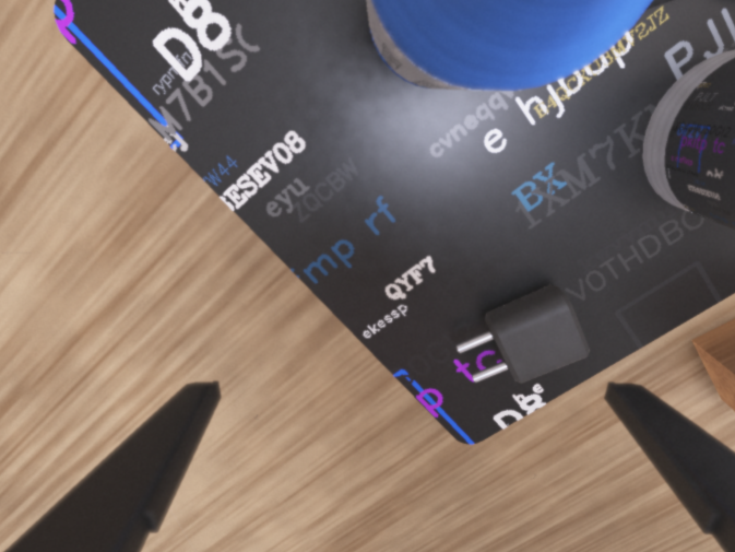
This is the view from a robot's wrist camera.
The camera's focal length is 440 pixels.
### please estimate depth for the spot at (85, 469)
Round it.
I'd estimate 26 cm.

### How far does the plug @ (532, 336) lie from the point of view of this shot? Round it.
It's 19 cm away.

### Which is the more faraway one, the spot at (698, 220) or the spot at (343, 512)?
Farther: the spot at (343, 512)

### Which has the larger depth value, the spot at (547, 539) or the spot at (389, 362)?
the spot at (547, 539)

